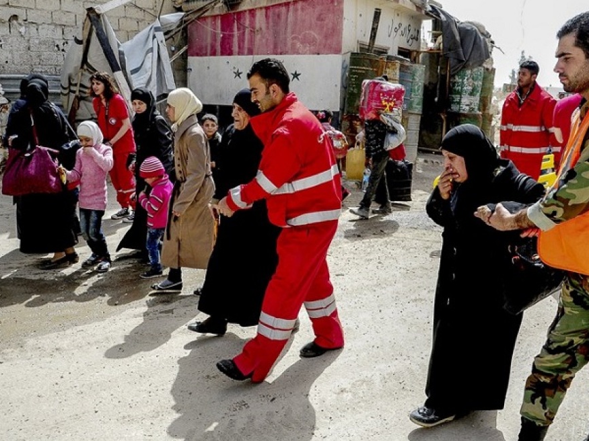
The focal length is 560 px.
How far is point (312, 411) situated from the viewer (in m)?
2.95

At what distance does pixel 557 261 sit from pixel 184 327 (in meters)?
2.67

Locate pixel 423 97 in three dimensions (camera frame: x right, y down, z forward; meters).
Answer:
(3.06, -2.90, 13.14)

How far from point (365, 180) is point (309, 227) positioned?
538cm

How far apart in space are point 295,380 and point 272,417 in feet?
1.29

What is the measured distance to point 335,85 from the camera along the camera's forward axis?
10106mm

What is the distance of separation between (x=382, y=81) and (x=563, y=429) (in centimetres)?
557

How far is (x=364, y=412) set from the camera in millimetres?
2941

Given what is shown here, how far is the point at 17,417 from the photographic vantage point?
2.95 meters

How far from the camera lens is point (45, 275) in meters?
5.32

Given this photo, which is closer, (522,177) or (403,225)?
(522,177)

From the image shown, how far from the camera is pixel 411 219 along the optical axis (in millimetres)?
7248

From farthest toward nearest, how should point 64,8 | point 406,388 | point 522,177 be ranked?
point 64,8 > point 406,388 > point 522,177

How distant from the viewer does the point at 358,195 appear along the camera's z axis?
8703 mm

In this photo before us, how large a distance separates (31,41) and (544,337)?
9.37 meters

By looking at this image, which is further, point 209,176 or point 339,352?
point 209,176

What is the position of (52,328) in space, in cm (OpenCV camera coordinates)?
(-173, 77, 416)

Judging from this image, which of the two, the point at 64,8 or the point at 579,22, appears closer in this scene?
the point at 579,22

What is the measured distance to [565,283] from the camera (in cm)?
227

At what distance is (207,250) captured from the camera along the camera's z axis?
446 cm

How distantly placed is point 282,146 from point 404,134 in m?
4.50

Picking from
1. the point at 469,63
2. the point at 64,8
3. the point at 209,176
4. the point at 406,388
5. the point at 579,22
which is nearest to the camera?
the point at 579,22

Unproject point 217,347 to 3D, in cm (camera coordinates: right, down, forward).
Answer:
(-50, 83, 372)
